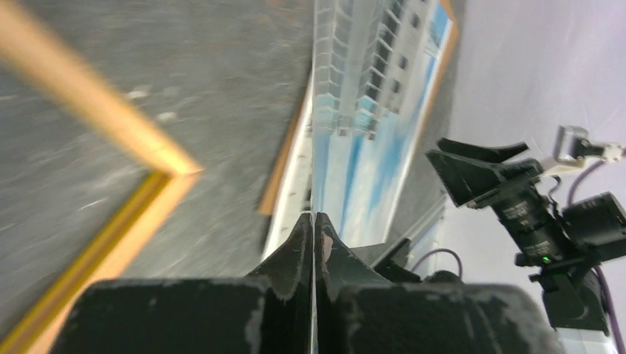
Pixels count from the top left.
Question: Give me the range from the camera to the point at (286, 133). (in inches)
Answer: 12.6

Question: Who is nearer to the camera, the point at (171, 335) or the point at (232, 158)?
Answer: point at (171, 335)

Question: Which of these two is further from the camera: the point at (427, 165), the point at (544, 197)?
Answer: point at (427, 165)

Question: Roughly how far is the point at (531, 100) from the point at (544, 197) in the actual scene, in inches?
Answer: 11.1

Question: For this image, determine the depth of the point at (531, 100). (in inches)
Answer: 23.4

